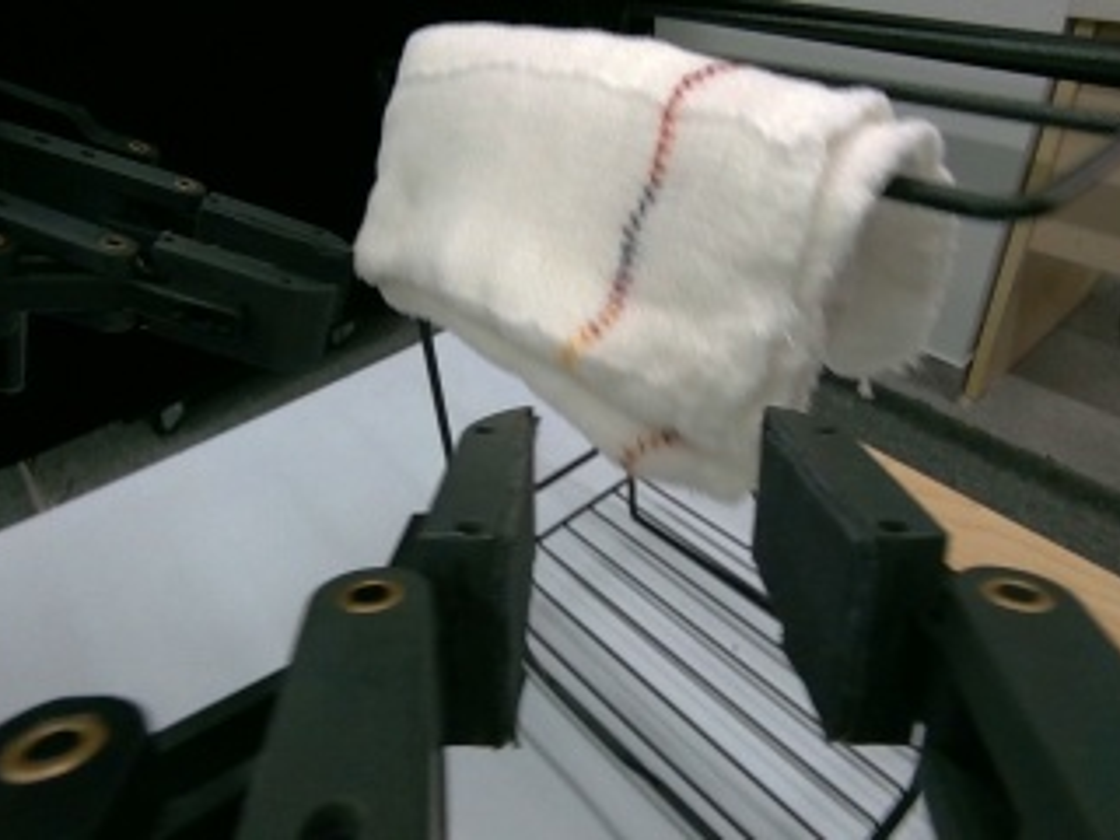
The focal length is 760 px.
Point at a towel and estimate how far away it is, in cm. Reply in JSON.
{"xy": [628, 218], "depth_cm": 14.2}
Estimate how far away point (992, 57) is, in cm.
88.8
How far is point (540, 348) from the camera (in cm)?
15.4
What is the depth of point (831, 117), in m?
0.118
